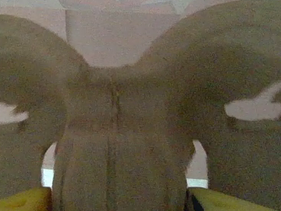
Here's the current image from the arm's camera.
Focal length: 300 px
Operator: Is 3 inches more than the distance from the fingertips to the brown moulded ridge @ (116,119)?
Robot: yes
